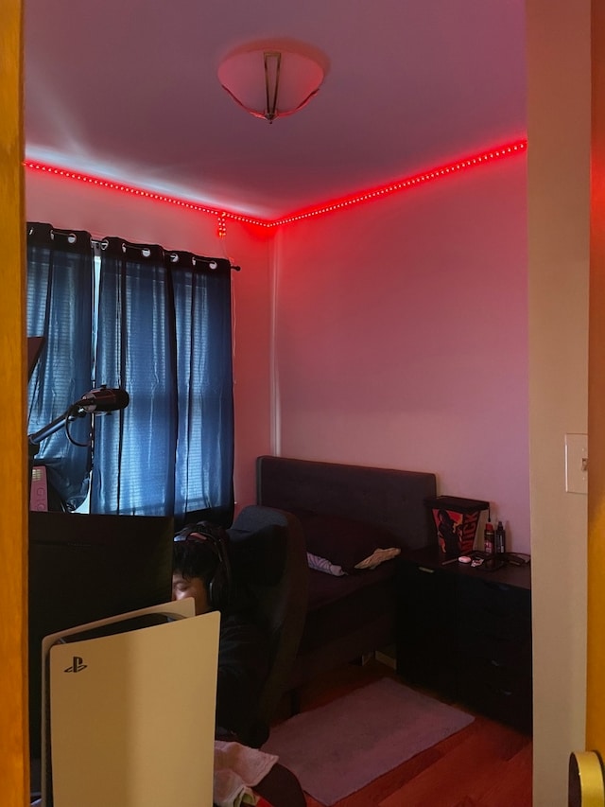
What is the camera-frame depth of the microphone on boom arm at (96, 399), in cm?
133.0
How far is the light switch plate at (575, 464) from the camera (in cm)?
127.6
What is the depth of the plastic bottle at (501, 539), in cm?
295.9
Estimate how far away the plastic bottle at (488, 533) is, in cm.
298.2
